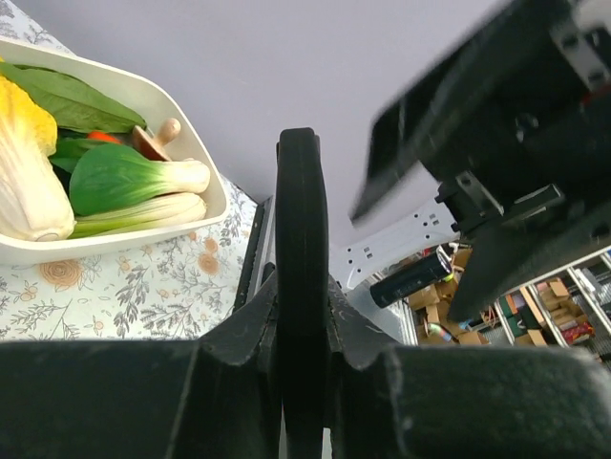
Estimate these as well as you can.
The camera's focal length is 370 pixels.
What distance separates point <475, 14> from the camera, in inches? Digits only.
25.0
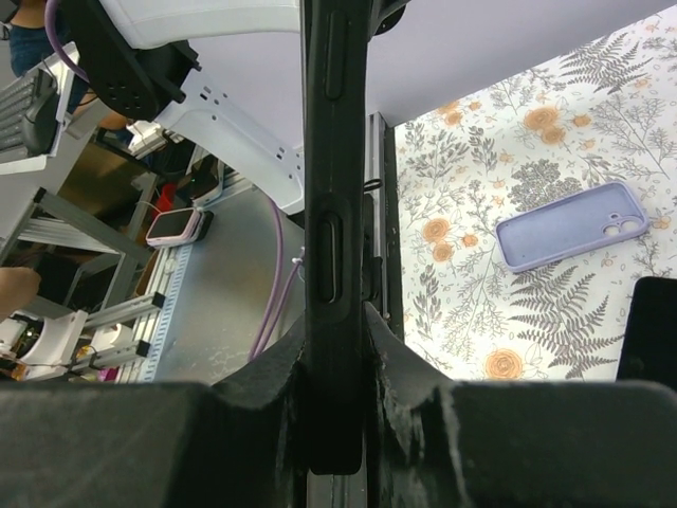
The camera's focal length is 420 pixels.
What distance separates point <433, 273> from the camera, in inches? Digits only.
21.8
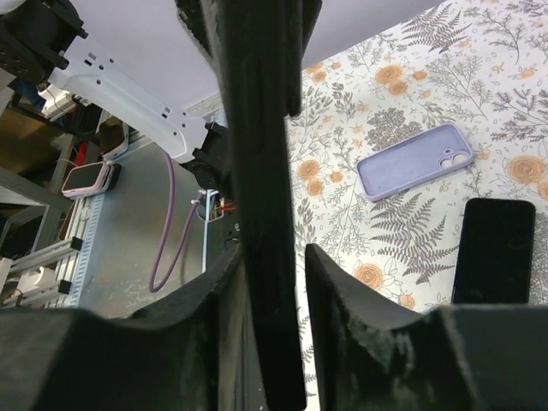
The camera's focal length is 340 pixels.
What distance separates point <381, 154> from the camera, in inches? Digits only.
20.2
